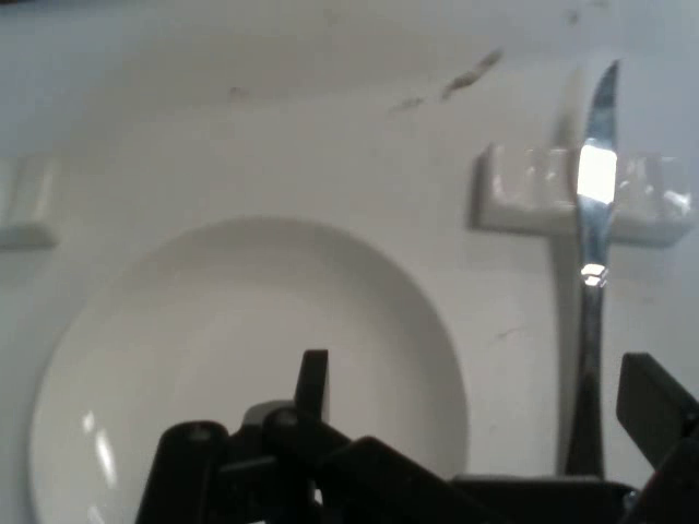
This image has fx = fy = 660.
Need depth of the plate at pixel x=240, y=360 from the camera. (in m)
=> 0.313 m.
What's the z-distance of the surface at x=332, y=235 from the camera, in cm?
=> 31.1 cm.
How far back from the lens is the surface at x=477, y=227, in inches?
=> 13.6 in.
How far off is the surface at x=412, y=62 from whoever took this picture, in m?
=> 0.380 m.
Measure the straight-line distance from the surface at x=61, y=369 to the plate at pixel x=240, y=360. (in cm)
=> 7.7 cm.
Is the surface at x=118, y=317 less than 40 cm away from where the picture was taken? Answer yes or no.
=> Yes.
